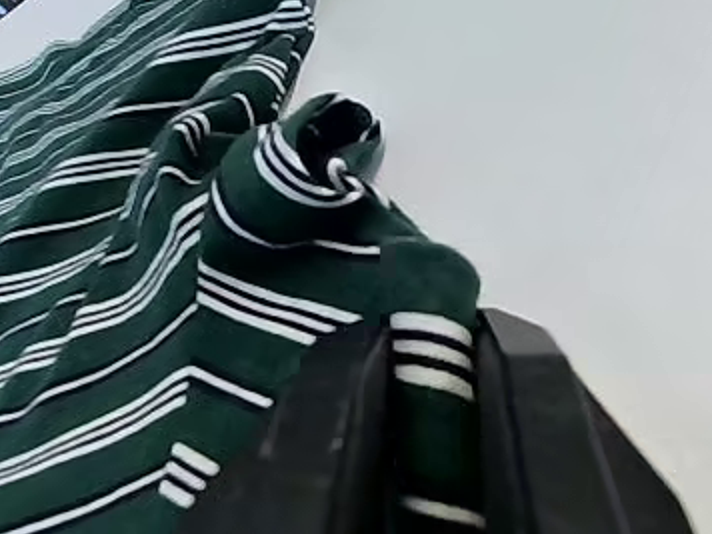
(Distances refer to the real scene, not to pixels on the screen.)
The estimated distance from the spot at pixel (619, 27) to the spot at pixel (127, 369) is fifteen centimetres.
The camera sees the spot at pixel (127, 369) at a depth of seventeen centimetres.
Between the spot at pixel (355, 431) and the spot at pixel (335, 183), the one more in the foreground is the spot at pixel (355, 431).
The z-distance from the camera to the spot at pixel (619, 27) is fifteen centimetres.
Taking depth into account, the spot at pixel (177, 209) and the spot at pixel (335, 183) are eight centimetres apart.
